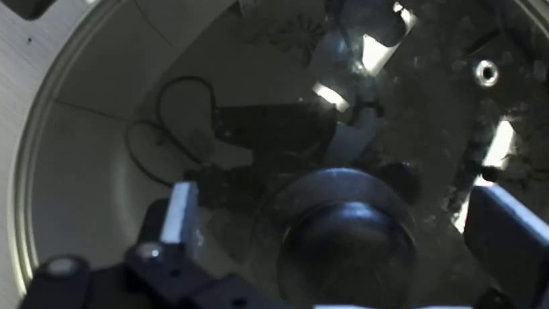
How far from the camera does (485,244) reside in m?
0.154

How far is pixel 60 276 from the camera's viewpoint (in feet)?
0.327

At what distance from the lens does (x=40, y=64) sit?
0.289 m

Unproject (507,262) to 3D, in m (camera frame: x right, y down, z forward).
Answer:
(0.064, 0.030, 0.142)

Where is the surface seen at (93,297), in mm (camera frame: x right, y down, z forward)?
(-37, 30, 100)

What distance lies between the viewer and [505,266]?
5.63 inches

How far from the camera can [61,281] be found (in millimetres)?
99

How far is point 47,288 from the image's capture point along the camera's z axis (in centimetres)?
9.7

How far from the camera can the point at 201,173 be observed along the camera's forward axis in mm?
237

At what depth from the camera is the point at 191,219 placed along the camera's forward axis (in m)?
0.133

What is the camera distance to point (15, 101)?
0.291 metres

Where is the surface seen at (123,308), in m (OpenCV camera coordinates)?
(-0.034, 0.034, 0.108)
